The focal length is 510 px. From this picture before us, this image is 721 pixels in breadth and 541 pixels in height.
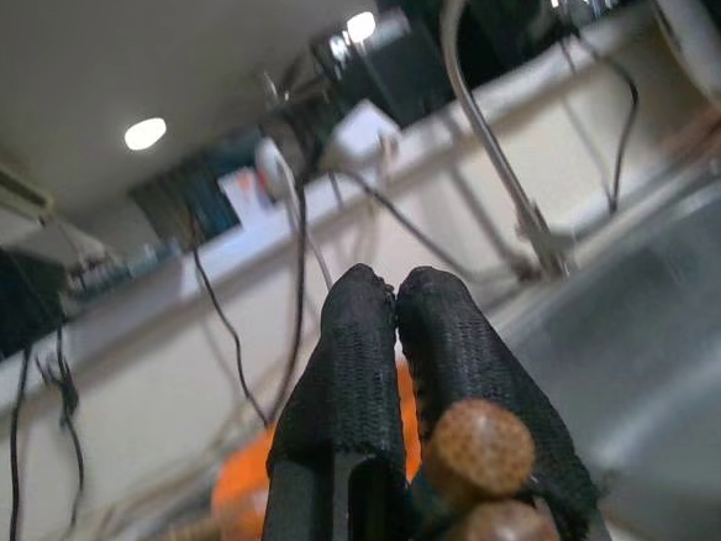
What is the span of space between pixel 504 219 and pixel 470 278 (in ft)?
0.300

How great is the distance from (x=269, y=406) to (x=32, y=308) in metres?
0.265

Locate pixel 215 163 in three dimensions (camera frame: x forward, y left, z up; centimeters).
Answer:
(58.1, 17.1, 12.5)

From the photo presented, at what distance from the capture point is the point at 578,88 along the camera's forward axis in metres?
0.687

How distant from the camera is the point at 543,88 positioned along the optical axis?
0.648 m

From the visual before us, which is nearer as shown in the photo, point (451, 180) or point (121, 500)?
point (121, 500)

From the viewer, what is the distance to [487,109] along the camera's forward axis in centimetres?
60.7

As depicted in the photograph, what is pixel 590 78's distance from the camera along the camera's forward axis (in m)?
0.690

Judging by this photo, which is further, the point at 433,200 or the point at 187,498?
the point at 433,200

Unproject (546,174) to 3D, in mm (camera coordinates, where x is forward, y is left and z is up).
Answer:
(662, -247, 127)

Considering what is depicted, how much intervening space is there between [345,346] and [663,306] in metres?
0.599

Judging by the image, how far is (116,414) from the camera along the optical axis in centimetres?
49.9

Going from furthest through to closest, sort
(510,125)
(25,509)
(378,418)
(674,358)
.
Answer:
(510,125) → (674,358) → (25,509) → (378,418)

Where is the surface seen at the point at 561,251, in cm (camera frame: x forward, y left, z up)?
(55.0, -22.1, 2.1)

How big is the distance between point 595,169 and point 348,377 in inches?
28.20

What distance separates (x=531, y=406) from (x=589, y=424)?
0.517m

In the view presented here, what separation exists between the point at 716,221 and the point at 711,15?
25.0cm

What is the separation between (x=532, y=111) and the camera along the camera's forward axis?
66.1 cm

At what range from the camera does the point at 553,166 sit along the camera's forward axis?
26.24 inches

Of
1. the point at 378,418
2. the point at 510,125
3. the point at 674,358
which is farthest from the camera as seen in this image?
the point at 510,125

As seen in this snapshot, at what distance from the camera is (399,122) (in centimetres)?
69.1

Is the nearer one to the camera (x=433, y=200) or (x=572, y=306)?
(x=572, y=306)

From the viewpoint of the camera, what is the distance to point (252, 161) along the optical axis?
0.583 meters
